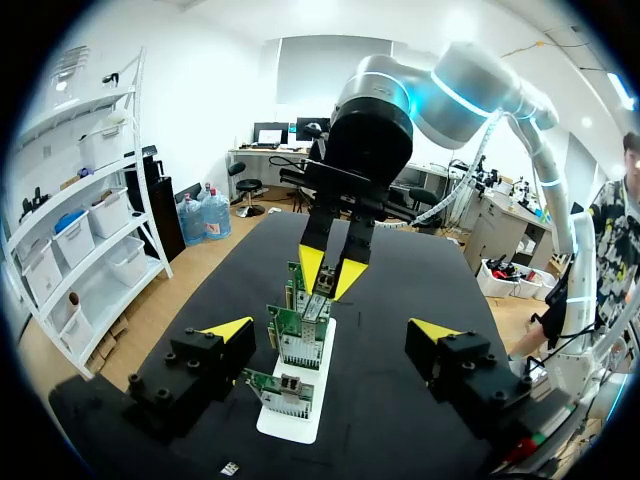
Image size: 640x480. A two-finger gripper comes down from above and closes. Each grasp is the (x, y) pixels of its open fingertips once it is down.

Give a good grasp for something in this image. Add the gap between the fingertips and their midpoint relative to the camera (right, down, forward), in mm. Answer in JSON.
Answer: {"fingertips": [[293, 290], [341, 321]], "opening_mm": 60, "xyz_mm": [-13, 58, 197]}

